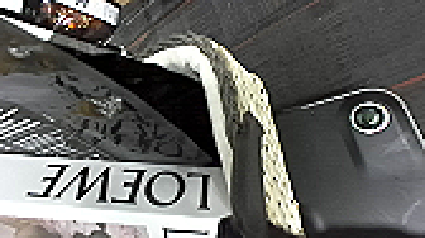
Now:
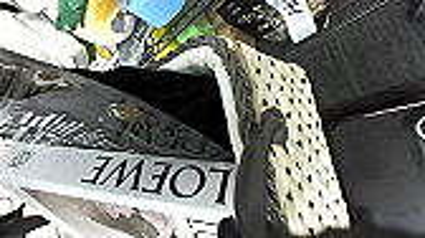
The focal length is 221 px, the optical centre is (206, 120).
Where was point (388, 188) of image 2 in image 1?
[323, 183]
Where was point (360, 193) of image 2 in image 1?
[297, 191]
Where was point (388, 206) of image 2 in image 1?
[324, 202]
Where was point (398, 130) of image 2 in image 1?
[330, 121]
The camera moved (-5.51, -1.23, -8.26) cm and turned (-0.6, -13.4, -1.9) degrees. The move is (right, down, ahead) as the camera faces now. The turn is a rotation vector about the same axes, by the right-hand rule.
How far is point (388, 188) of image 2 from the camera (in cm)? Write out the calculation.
Same point in image 1: (323, 183)
Lens distortion: small
With the camera's turn undone = (323, 183) rotated by (0.6, 13.4, 1.9) degrees = (397, 197)
Disparity in x = 397 - 388 = 9 px, too small to triangulate
Depth by eye ≈ 44.0 cm
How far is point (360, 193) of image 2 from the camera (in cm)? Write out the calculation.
Same point in image 1: (297, 191)
Lens distortion: small
With the camera's turn undone = (297, 191) rotated by (0.6, 13.4, 1.9) degrees = (362, 202)
Disparity in y = 202 - 193 = 9 px, too small to triangulate
Depth by eye ≈ 47.0 cm
